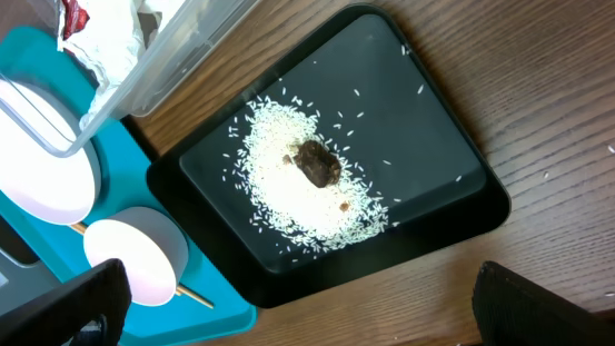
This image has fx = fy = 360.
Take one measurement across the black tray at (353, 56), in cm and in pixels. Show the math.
Real span ≈ 19.4 cm
Opposite edges: (254, 83), (396, 264)
Span in pixels = √((396 − 254)² + (264 − 83)²) = 230 px
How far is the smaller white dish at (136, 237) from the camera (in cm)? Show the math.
Real span ≈ 10.2 cm
Opposite edges: (103, 219), (177, 282)
Span in pixels = √((177 − 103)² + (282 − 219)²) = 97 px
Depth = focal length × real span / span in pixels = 360 × 10.2 / 97 = 37.9 cm
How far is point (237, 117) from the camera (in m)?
0.327
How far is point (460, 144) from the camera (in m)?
0.276
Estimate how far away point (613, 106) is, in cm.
23.6
